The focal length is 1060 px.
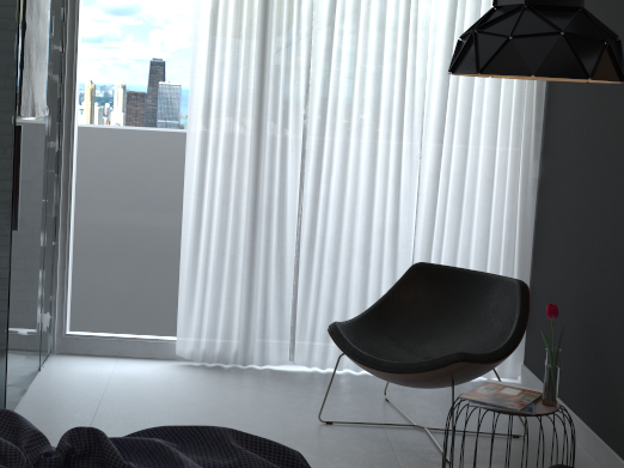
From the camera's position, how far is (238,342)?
18.5 feet

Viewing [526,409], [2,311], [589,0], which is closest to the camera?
[526,409]

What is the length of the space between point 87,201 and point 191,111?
2.47 ft

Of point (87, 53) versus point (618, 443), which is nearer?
point (618, 443)

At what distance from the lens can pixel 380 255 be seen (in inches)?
220

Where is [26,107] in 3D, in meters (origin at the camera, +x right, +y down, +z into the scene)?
(-1.22, -0.54, 4.42)

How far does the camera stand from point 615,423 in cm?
443

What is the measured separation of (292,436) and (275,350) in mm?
1066

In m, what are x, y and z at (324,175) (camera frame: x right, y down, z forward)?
(0.06, -0.31, 5.55)

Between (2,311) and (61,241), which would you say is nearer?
(2,311)

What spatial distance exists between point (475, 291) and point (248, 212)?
4.17ft

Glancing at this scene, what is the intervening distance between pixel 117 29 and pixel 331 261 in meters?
1.66

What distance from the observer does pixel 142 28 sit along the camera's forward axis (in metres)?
5.46

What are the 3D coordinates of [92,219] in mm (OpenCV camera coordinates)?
(-1174, -76, 5584)

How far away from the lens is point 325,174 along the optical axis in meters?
5.54

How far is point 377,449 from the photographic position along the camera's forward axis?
4.51 m

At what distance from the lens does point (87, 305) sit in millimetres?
5648

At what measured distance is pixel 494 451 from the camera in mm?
4604

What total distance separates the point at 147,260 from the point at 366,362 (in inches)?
63.8

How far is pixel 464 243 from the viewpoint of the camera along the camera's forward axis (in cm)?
563

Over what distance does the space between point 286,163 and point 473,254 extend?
3.64 feet

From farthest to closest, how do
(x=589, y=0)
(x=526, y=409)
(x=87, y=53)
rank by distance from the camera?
(x=87, y=53) → (x=589, y=0) → (x=526, y=409)

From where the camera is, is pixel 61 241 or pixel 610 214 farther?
pixel 61 241
